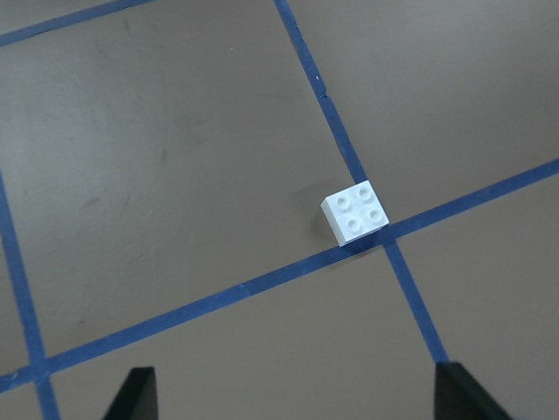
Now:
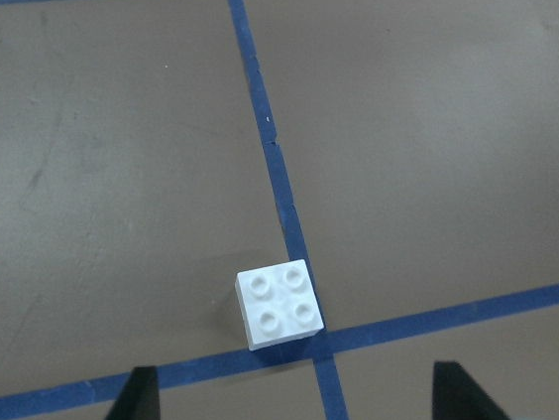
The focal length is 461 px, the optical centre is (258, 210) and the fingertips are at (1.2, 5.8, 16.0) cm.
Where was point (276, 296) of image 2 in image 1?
[354, 208]
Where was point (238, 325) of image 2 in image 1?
[328, 231]
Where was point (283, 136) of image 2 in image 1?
[331, 89]
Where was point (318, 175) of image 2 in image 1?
[363, 115]
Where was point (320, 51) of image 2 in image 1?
[346, 12]
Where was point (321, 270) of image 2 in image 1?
[378, 184]
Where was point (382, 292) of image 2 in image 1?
[422, 191]
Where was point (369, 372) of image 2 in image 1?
[421, 247]
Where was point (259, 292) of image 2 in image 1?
[343, 207]
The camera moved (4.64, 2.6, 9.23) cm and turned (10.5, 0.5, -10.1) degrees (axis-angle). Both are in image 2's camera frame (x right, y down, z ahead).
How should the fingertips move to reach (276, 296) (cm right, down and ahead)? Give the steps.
Match in image 1: (354, 208)
Lens distortion: small
With the camera's turn undone = (354, 208) rotated by (-10.5, -0.5, 10.1) degrees = (343, 310)
Parallax in x = 343 − 276 = 67 px
Pixels from centre = 343 − 258 = 85 px
Depth = (focal length × move right − pixels from centre × move ahead) ÷ parallax = (461 × 4.64 − 85 × 9.23) ÷ 67 = (2139.04 − 784.55) ÷ 67 = 1354.49 ÷ 67 = 20.2 cm
Right of the camera = (x − centre x) × depth ÷ focal length = (276 − 258) × 20.2 ÷ 461 = 0.8 cm
Down from the camera = (y − centre y) × depth ÷ focal length = (296 − 210) × 20.2 ÷ 461 = 3.8 cm
From the fingertips = (right, down, depth) − fingertips = (0.8, 3.8, 20.2) − (1.2, 5.8, 16.0) = (-0.4, -2.0, 4.2) cm
Between the fingers? no
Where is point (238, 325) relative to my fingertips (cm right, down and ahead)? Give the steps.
Match in image 1: (328, 231)
Lens distortion: small
With the camera's turn undone = (328, 231) rotated by (-10.5, -0.5, 10.1) degrees = (313, 329)
Parallax in x = 313 − 238 = 75 px
Pixels from centre = 313 − 258 = 55 px
Depth = (focal length × move right − pixels from centre × move ahead) ÷ parallax = (461 × 4.64 − 55 × 9.23) ÷ 75 = (2139.04 − 507.65) ÷ 75 = 1631.39 ÷ 75 = 21.8 cm
Right of the camera = (x − centre x) × depth ÷ focal length = (238 − 258) × 21.8 ÷ 461 = -0.9 cm
Down from the camera = (y − centre y) × depth ÷ focal length = (325 − 210) × 21.8 ÷ 461 = 5.4 cm
From the fingertips = (right, down, depth) − fingertips = (-0.9, 5.4, 21.8) − (1.2, 5.8, 16.0) = (-2.1, -0.4, 5.8) cm
Between the fingers? no
